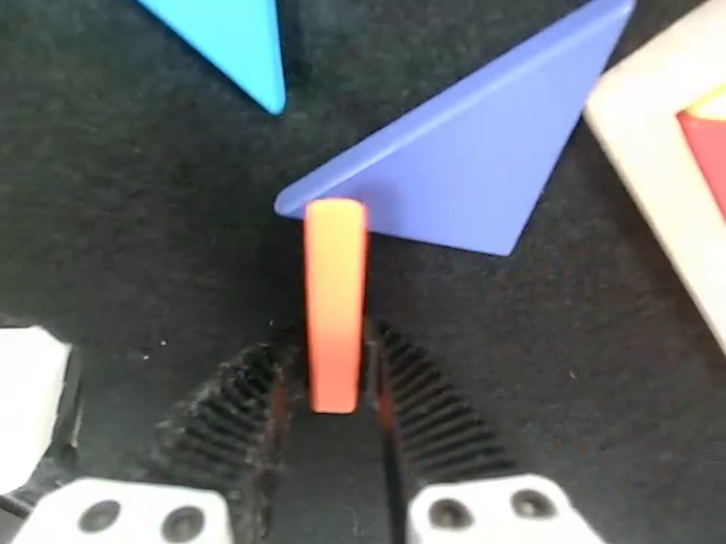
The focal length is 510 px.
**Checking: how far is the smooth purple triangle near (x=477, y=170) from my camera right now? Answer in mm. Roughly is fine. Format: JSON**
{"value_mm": 94}

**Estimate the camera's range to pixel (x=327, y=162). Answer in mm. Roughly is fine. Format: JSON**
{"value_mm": 98}

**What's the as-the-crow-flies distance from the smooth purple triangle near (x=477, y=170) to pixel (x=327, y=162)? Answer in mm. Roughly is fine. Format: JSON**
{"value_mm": 28}

